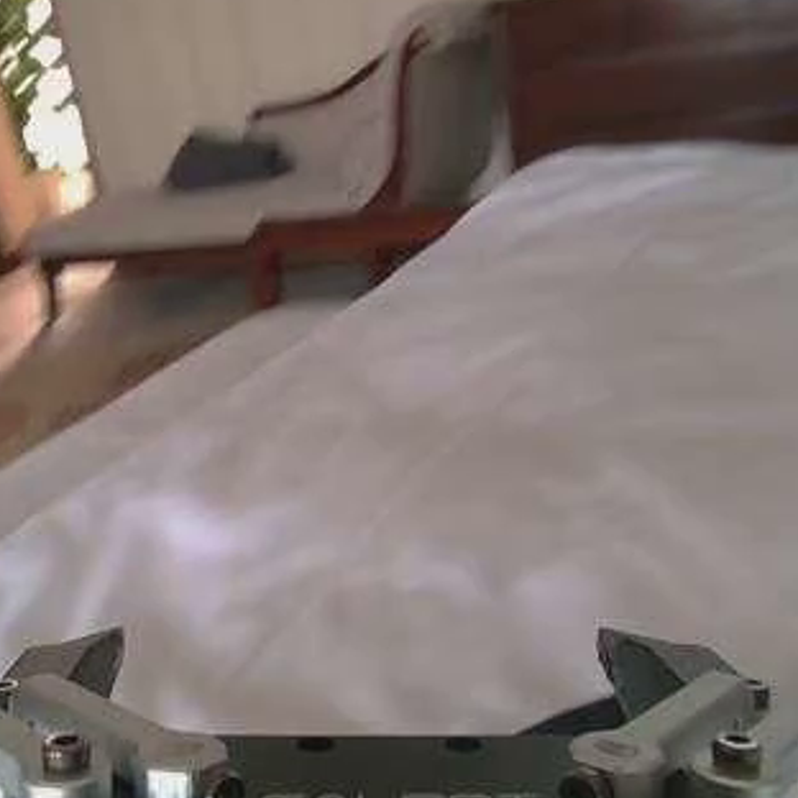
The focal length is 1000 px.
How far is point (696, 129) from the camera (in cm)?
278.5
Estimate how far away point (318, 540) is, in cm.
58.2
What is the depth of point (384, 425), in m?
0.730
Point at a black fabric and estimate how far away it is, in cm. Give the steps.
Location: (211, 157)
Edges: (172, 161), (290, 161)
Apparent size = 290 − 172 = 118 px
Real size ≈ 44.8 cm
Distance from the camera = focal length × real size / apparent size = 1000 × 44.8 / 118 = 379.7 cm
